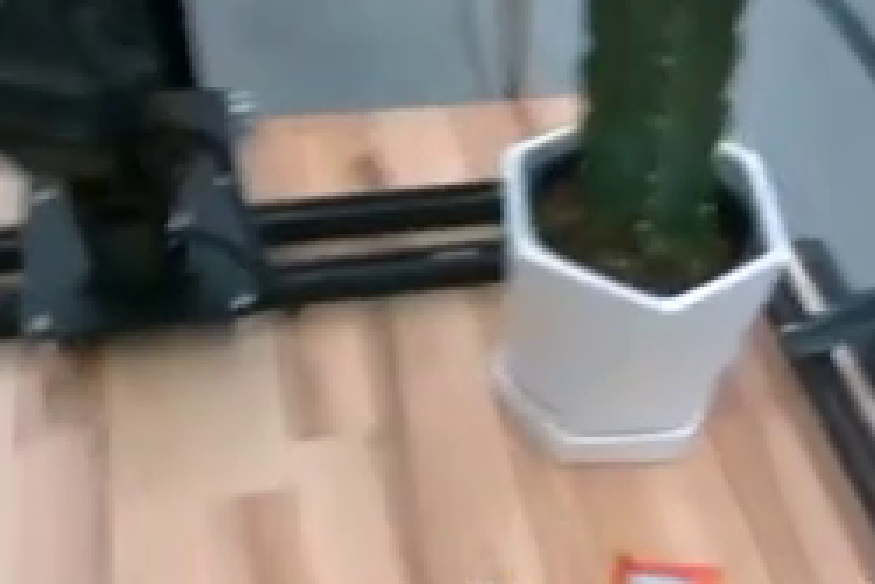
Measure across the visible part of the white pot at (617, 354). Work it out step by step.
Physical size: about 12.3 cm
Edges: (508, 293), (763, 302)
Apparent size = sqrt((763 - 508)^2 + (302 - 293)^2) = 255 px
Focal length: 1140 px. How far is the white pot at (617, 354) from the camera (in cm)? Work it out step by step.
Distance from the camera = focal length * physical size / apparent size = 1140 * 12.3 / 255 = 55.0 cm
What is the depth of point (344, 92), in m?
2.199
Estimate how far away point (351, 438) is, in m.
0.613
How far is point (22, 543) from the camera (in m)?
0.549
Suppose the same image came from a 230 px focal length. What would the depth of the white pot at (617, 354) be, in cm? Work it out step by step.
Distance from the camera = focal length * physical size / apparent size = 230 * 12.3 / 255 = 11.1 cm
